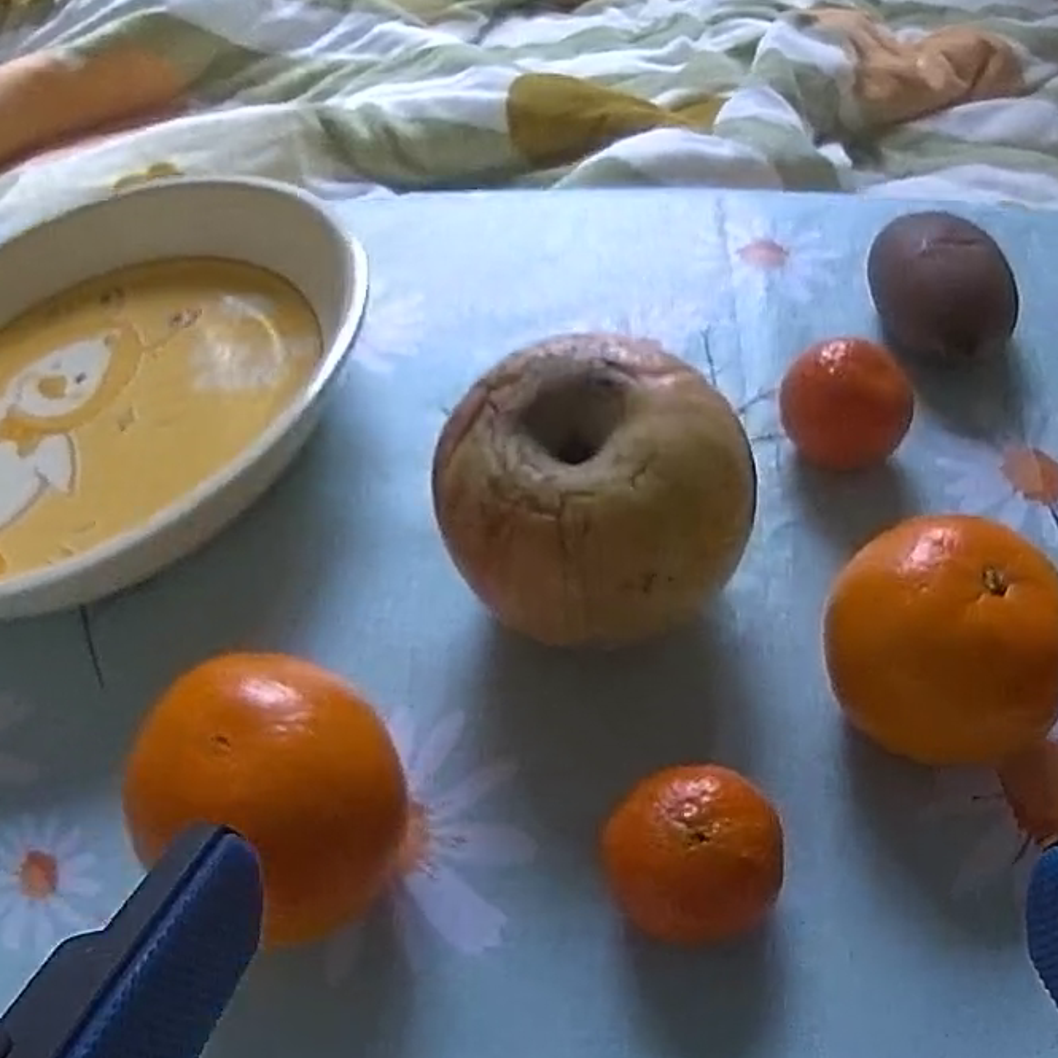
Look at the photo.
<question>To slide the brown kiwi at pixel (944, 283) toward the wrinkled apple at pixel (594, 490), which way should I push it, right or left, from the camera's view?</question>
<answer>left</answer>
<question>Using a camera frame where z increases straight out from the lens, is the z value of the brown kiwi at pixel (944, 283) larger than that of the big orange at pixel (268, 793)?</question>
<answer>yes</answer>
<question>Starting at the middle of the photo, does the path to the small mandarin at pixel (692, 851) head away from or towards the left border?</question>
<answer>away from</answer>
<question>Which direction, as seen by the camera, would carry the big orange at pixel (268, 793) toward the small mandarin at pixel (692, 851) rather than away from it: right or left?</question>
<answer>right</answer>
<question>Is the brown kiwi at pixel (944, 283) closer to the image's left edge than to its right edge?</question>
<answer>no</answer>
<question>If the big orange at pixel (268, 793) is towed to the left on screen, is it being pulled toward the wrinkled apple at pixel (594, 490)?</question>
<answer>no</answer>
